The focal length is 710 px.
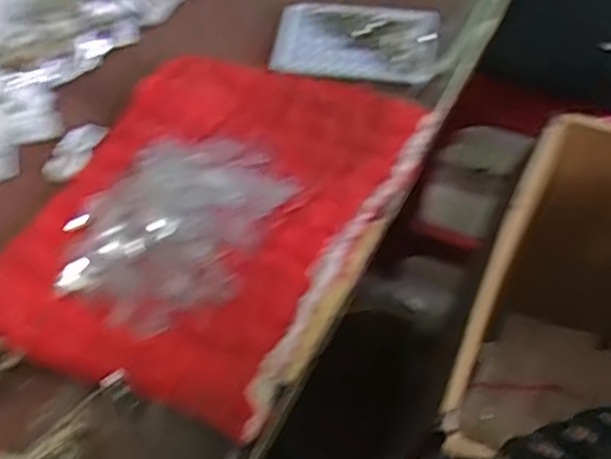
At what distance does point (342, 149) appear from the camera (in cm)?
54.8

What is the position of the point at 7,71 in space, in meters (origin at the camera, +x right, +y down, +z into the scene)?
(-0.249, -0.132, 0.593)

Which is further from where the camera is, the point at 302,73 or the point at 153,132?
the point at 302,73

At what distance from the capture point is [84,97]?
63.0 cm

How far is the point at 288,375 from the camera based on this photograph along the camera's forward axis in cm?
43.2

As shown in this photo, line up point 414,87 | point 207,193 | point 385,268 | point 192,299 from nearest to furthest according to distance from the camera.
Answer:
point 192,299 → point 207,193 → point 414,87 → point 385,268

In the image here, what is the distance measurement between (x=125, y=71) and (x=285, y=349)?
1.065ft

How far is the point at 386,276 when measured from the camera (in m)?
1.433

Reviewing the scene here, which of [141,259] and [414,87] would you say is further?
[414,87]

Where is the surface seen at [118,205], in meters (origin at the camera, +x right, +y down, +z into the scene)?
(-0.135, -0.017, 0.507)

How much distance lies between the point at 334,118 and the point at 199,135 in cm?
10.9

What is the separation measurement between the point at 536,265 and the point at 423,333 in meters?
0.322

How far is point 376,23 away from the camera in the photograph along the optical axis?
65.1 centimetres

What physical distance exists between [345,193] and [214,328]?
143 millimetres

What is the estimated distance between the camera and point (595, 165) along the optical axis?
1.044 metres

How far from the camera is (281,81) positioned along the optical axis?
0.600m

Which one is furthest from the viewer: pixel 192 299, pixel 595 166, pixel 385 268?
pixel 385 268

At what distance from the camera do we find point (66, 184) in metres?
0.535

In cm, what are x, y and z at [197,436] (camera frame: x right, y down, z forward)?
(-6.3, 12.0, 40.5)

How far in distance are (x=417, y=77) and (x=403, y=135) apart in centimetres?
7.0

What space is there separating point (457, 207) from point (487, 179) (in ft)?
0.740

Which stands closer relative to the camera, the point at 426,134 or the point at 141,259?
the point at 141,259

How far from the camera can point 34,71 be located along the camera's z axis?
0.593 metres
